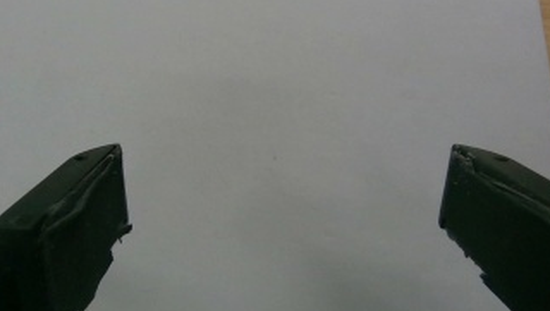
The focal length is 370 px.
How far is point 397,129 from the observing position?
0.17 m

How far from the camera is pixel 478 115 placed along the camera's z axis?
0.564ft

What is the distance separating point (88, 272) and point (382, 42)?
0.566 feet

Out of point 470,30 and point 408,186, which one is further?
point 470,30

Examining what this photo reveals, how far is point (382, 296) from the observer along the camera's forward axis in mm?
135

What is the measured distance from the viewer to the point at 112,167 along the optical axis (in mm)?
83

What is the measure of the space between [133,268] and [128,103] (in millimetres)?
78

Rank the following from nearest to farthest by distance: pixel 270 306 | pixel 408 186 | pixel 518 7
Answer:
pixel 270 306, pixel 408 186, pixel 518 7

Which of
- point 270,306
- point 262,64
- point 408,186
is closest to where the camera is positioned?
point 270,306

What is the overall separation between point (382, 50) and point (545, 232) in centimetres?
13.9

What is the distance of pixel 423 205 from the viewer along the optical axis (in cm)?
15.1

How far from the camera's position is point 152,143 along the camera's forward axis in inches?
6.37

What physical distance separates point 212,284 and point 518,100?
0.16 meters

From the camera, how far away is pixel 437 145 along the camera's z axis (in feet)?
0.54

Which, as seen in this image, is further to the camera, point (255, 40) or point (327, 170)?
point (255, 40)

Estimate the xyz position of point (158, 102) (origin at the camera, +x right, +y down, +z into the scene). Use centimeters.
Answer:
(-5.5, -2.5, 17.3)

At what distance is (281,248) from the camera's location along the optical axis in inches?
5.57

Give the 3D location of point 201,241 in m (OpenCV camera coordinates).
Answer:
(-0.028, 0.033, 0.142)

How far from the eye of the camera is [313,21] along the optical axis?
20.1 cm

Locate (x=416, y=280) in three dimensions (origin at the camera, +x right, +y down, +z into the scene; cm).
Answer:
(5.0, 4.4, 13.8)

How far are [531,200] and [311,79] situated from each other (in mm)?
121

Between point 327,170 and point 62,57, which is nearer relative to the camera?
point 327,170

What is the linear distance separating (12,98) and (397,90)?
186mm
